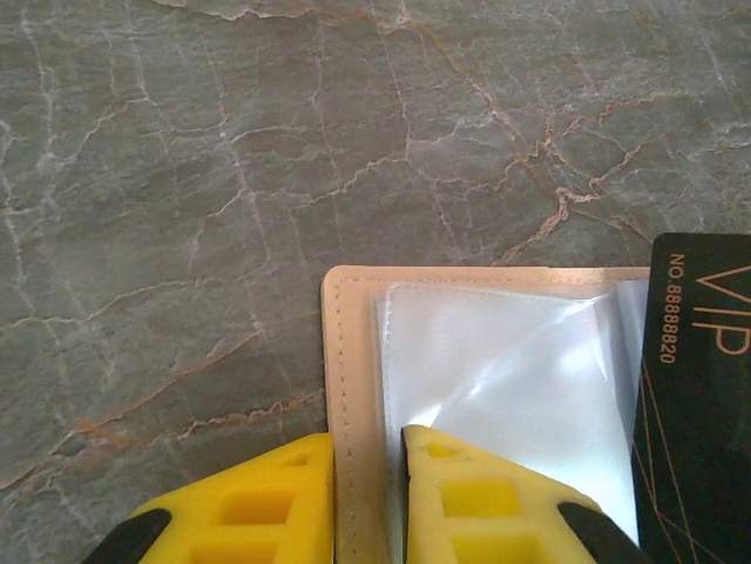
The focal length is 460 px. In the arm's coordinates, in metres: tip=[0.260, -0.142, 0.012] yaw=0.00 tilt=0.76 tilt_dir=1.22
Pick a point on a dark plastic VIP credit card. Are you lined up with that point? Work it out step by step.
Dark plastic VIP credit card: at (692, 440)
Going straight down, the gripper lands at: (371, 452)
Offset right in the image: about 0.068 m
Offset up in the image: about 0.002 m
Image right, in the arm's axes = (cos(yaw), sin(yaw)) = (cos(0.00), sin(0.00)) = (1.000, 0.000)
Image up, in the arm's axes = (-sin(yaw), cos(yaw)) = (0.000, 1.000)
Move = offset right * image right + offset up * image up = 0.068 * (1.000, 0.000) + 0.002 * (0.000, 1.000) = (0.068, 0.002) m
Goal = tip + move = (0.260, -0.142) + (0.068, 0.002) = (0.328, -0.140) m
Distance to move = sqrt(0.068^2 + 0.002^2) = 0.068 m
Lined up (within 0.02 m)? 0.068 >= 0.02, so no
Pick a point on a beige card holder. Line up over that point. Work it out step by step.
Beige card holder: at (353, 288)
Going straight down, the gripper lands at: (371, 452)
Offset right in the image: about -0.003 m
Offset up in the image: about 0.036 m
Image right, in the arm's axes = (cos(yaw), sin(yaw)) = (cos(0.00), sin(0.00)) = (1.000, 0.000)
Image up, in the arm's axes = (-sin(yaw), cos(yaw)) = (0.000, 1.000)
Move = offset right * image right + offset up * image up = -0.003 * (1.000, 0.000) + 0.036 * (0.000, 1.000) = (-0.003, 0.036) m
Goal = tip + move = (0.260, -0.142) + (-0.003, 0.036) = (0.257, -0.106) m
Distance to move = sqrt((-0.003)^2 + 0.036^2) = 0.036 m
Lined up before moving (within 0.02 m)? 0.036 >= 0.02, so no
